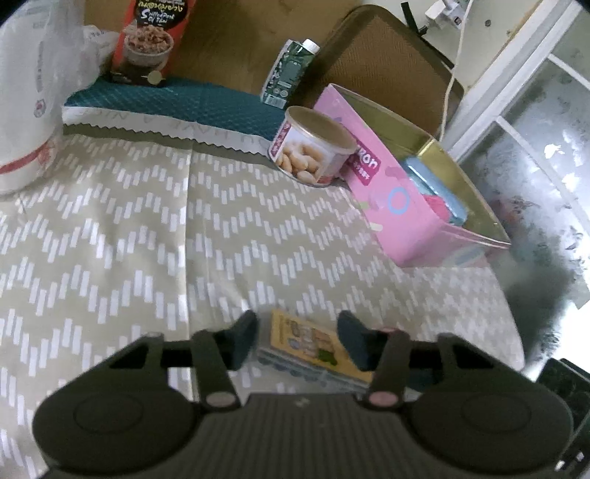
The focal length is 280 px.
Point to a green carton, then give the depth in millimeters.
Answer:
[291,69], 370 millimeters

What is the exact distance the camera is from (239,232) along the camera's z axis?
0.660 feet

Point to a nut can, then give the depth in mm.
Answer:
(314, 147), 252 mm

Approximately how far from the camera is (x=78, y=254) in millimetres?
126

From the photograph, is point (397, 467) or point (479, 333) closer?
point (397, 467)

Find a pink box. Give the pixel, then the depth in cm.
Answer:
[402,192], 26.0 cm

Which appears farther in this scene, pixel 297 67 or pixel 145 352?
pixel 297 67

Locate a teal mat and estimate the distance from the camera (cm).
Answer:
[184,100], 28.8 cm

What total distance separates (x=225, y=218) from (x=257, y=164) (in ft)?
0.292

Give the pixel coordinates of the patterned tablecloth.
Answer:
(148, 240)

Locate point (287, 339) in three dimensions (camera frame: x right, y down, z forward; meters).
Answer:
(-0.009, 0.052, 0.159)

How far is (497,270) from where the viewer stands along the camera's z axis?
55.3 cm

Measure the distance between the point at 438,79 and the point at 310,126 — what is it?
44.2 centimetres

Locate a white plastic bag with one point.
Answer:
[26, 102]

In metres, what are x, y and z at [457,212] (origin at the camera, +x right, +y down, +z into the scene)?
(0.251, -0.065, 0.390)

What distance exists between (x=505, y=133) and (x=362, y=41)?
0.439 m

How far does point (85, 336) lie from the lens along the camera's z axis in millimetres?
106

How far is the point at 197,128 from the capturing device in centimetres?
25.9

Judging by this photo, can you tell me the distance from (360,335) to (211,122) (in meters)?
0.281

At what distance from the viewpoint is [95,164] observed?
6.54 inches

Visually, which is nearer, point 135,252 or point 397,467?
point 397,467

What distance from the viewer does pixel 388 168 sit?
27.4cm

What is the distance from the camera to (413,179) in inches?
15.45
